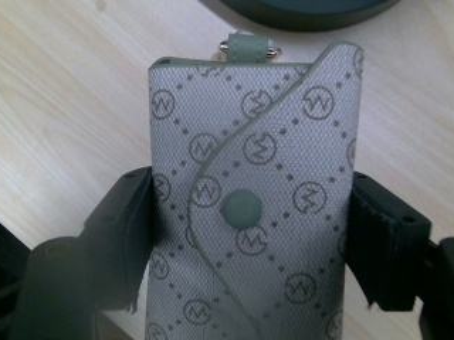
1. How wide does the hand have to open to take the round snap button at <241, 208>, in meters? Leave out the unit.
0.010
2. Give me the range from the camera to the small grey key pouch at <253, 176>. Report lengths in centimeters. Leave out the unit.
7.6
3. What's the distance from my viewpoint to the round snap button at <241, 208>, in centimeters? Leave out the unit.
7.7
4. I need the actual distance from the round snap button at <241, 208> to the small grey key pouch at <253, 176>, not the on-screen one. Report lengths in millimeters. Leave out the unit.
9
